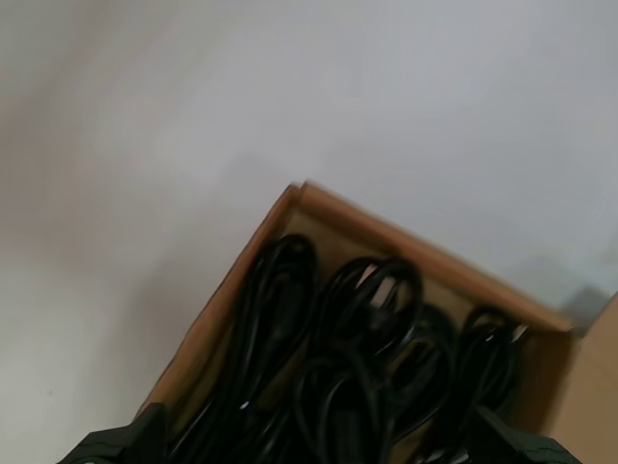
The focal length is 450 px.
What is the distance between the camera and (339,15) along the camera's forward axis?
0.328 m

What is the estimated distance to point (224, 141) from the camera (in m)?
0.304

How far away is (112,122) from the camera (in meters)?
0.294

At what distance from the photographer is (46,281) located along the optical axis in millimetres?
277

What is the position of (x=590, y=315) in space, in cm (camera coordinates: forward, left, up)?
(31.6, -19.5, -5.8)

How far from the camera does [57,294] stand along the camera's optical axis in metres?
0.276

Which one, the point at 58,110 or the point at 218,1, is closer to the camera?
the point at 58,110

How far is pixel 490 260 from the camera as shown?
0.315 meters

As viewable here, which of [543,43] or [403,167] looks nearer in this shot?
[403,167]

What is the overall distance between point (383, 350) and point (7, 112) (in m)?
0.286

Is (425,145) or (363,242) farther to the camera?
(425,145)

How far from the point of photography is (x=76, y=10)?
11.77 inches

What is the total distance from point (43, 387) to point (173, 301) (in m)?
0.094

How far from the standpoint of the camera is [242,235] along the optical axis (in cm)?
29.7

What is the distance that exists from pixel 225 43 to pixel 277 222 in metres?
0.139

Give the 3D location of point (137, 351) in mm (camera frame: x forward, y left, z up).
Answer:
(279, 109, -76)

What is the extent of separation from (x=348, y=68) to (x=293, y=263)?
0.151 meters

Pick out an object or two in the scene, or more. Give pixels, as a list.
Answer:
- cables (347, 340)
